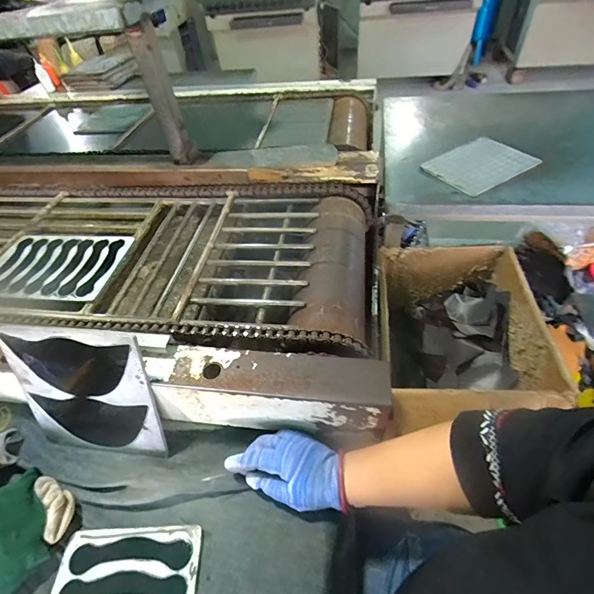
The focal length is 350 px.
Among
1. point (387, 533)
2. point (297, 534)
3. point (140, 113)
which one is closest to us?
point (297, 534)

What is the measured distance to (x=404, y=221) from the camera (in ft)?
2.54

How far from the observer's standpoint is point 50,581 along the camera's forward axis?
409mm

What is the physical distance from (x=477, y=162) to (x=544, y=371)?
1.535 ft

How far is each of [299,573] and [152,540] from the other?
7.20 inches

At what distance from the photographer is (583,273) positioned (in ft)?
3.74

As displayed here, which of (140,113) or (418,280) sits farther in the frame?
(140,113)

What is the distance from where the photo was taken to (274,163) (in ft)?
2.57

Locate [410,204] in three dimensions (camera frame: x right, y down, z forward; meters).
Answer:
(0.242, -0.196, 0.740)

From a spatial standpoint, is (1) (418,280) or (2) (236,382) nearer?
(2) (236,382)

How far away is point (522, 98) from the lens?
101.1 centimetres

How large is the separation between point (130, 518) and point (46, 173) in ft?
2.64

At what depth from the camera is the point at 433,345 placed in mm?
869

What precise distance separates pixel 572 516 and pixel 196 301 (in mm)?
495

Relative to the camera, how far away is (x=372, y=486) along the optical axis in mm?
401

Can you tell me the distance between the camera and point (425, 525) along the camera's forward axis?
49.7 cm

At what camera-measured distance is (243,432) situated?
0.51 meters

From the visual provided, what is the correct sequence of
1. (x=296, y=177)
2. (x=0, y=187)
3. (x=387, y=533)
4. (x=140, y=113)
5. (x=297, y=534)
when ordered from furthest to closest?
(x=140, y=113)
(x=0, y=187)
(x=296, y=177)
(x=387, y=533)
(x=297, y=534)

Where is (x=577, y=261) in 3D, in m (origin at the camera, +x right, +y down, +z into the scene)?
(0.916, -0.114, 1.136)

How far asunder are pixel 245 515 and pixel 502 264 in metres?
0.73

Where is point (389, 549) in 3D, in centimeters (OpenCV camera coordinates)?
(13.0, 35.6, 49.1)

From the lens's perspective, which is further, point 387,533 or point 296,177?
point 296,177

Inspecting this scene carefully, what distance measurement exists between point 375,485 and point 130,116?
1.23 metres
